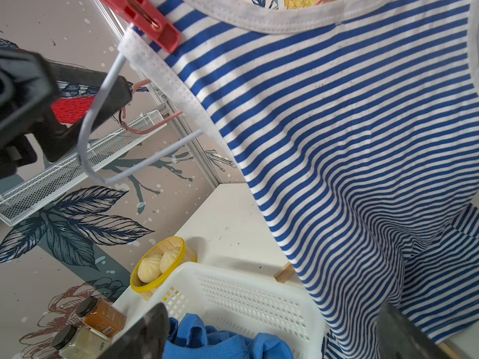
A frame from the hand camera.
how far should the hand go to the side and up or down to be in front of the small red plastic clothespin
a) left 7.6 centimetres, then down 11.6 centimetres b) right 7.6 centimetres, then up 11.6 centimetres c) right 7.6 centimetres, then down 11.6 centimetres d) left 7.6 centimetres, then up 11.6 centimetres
d
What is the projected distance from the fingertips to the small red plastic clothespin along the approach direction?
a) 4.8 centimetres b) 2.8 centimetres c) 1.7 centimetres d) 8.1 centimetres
d
